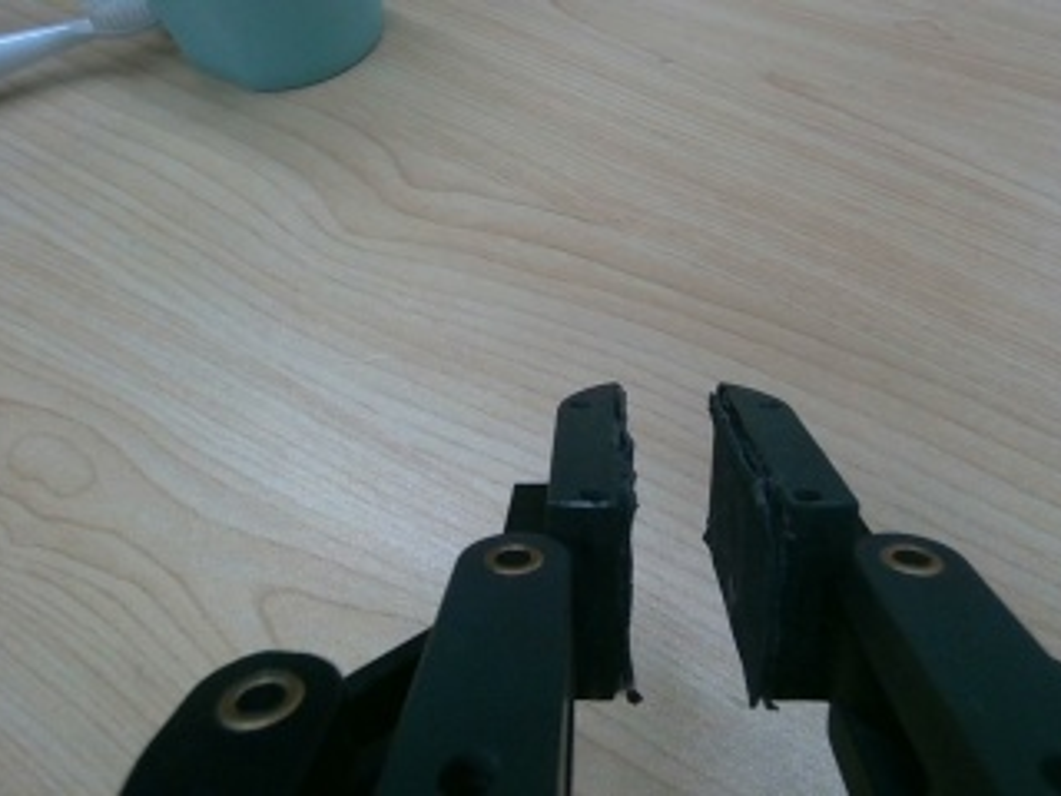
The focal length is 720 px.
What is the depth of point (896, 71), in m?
0.25
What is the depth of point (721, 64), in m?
0.25
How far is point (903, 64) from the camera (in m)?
0.25
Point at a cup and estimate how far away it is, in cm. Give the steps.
Pixel: (273, 44)
Edges: (180, 46), (373, 46)
Size in pixels = 373 - 180 = 193 px
Actual size ≈ 6.2 cm
Depth = focal length · actual size / size in pixels = 720 · 6.2 / 193 = 23.1 cm
